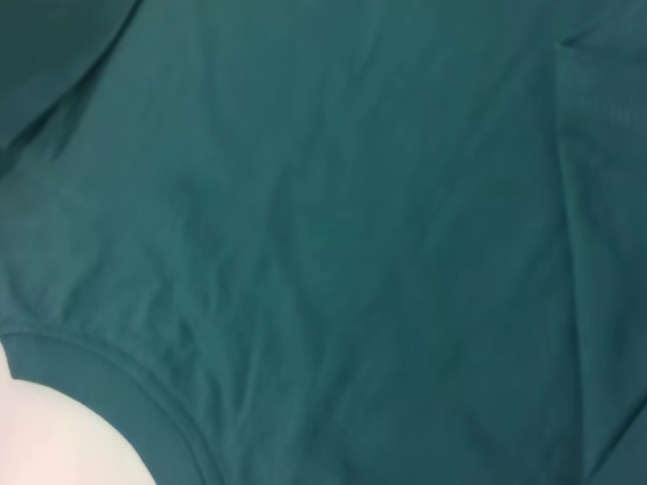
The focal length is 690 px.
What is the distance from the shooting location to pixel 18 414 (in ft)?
1.10

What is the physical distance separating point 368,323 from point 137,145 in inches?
6.54

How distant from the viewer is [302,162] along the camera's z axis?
11.48 inches

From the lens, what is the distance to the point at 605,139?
0.23 meters

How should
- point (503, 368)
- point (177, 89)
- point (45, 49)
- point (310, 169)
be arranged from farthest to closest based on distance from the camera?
point (45, 49) > point (177, 89) > point (310, 169) > point (503, 368)

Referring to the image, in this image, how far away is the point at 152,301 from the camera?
1.010ft

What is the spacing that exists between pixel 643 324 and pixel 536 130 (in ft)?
0.25

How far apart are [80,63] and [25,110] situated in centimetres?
4.4

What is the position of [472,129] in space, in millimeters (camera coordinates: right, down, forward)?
(55, -42, 256)

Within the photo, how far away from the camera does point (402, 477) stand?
22.7 centimetres

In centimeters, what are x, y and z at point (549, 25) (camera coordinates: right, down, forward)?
(8.2, -7.9, 25.5)

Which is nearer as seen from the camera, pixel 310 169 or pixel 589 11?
pixel 589 11

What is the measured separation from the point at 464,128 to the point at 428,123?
15mm

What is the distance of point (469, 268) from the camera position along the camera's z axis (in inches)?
9.36

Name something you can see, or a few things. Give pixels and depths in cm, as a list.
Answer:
- teal cloth [352,233]: 26.7 cm

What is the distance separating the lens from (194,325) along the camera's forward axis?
11.49 inches

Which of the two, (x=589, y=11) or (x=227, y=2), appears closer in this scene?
(x=589, y=11)

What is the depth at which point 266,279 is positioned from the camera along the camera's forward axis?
0.28m
